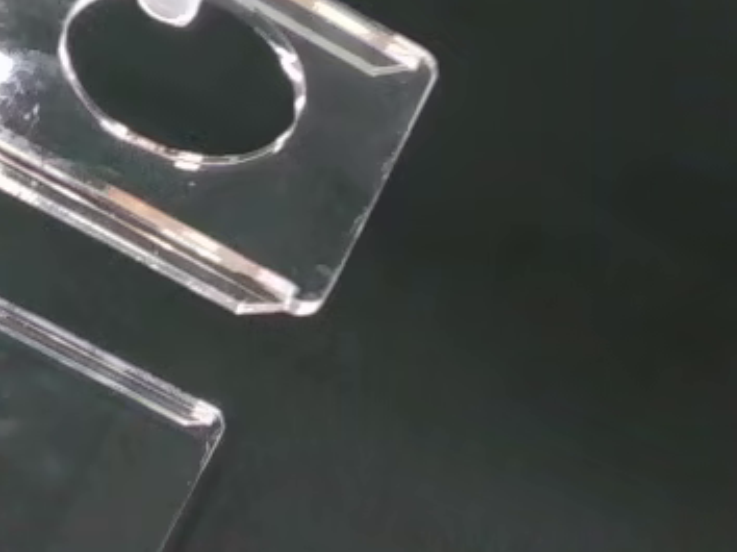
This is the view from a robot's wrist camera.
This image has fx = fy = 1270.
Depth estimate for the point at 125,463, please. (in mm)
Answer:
394 mm
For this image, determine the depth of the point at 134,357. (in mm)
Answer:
415 mm
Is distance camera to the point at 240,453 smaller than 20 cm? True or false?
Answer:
false
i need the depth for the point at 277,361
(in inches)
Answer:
17.1 in
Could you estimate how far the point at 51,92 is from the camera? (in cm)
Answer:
22.2 cm
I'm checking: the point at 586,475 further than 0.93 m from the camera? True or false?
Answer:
false
